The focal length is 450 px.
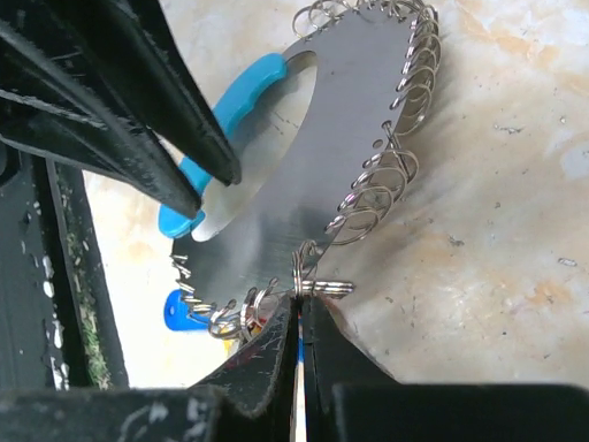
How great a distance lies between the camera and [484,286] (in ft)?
0.586

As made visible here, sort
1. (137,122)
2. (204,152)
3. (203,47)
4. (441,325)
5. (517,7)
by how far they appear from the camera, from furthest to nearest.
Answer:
(203,47) → (517,7) → (441,325) → (204,152) → (137,122)

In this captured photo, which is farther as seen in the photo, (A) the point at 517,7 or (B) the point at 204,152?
(A) the point at 517,7

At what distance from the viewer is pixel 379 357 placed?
0.623ft

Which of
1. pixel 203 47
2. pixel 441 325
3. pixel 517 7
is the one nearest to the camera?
pixel 441 325

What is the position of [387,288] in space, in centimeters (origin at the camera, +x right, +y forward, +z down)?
(4.1, 19.6, 3.0)

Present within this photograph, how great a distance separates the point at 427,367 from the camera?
0.180 metres

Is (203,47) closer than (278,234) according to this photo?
No

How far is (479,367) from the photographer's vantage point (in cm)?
17.1

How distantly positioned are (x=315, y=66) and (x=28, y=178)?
0.225 m

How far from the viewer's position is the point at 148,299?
0.835 ft

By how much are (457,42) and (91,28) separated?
0.515 feet

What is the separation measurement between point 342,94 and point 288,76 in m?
0.052

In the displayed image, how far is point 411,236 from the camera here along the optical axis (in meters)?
0.197

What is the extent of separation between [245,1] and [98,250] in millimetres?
184

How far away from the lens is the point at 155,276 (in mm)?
256

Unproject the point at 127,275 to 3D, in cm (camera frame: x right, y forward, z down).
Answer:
(-9.8, 26.6, 3.2)

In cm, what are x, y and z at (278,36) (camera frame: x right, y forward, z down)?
(-0.9, 26.2, -10.5)

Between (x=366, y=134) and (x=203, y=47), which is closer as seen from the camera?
(x=366, y=134)

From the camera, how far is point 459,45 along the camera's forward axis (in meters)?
0.211

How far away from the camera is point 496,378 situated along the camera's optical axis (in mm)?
168

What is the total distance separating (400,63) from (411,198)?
0.058 metres

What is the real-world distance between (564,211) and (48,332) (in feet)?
0.947
